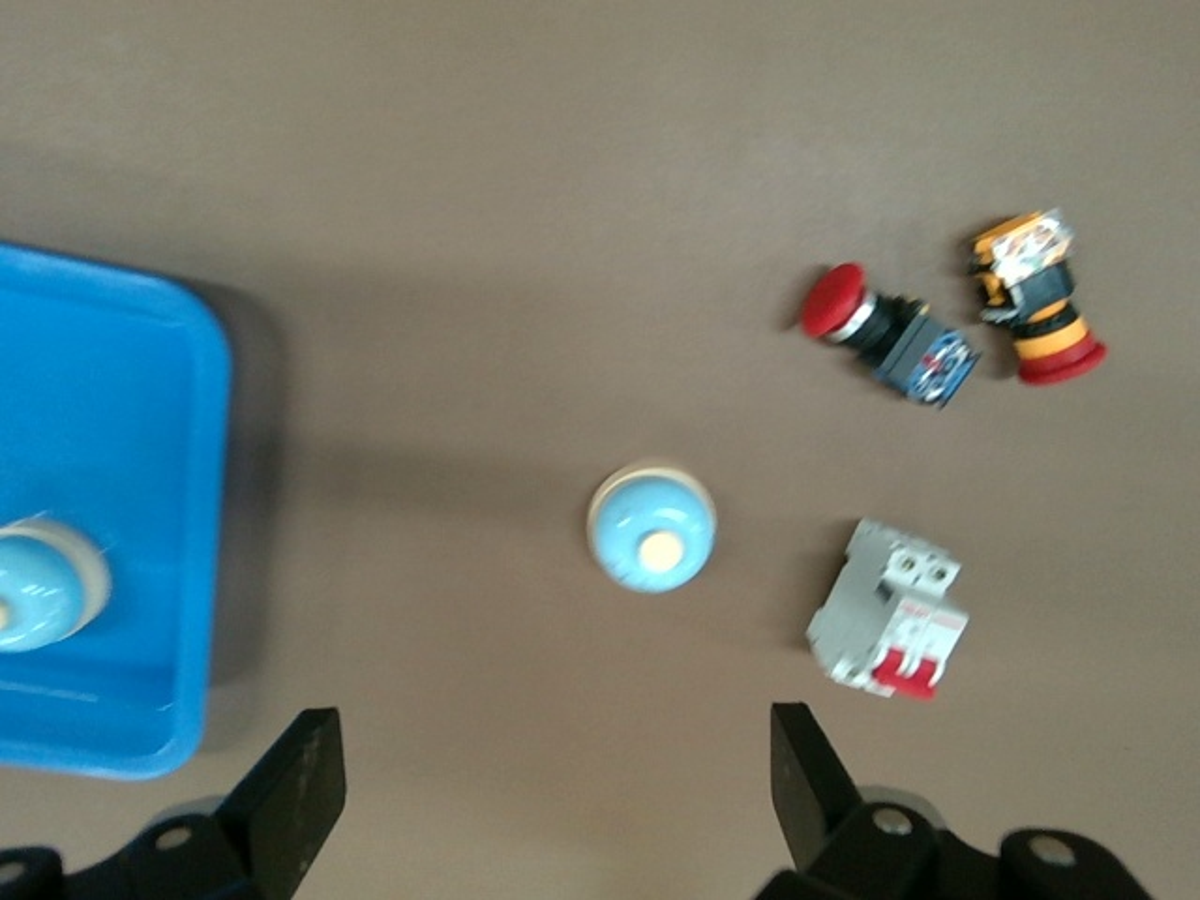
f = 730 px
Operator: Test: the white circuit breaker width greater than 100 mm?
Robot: no
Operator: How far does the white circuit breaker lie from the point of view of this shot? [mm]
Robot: 336 mm
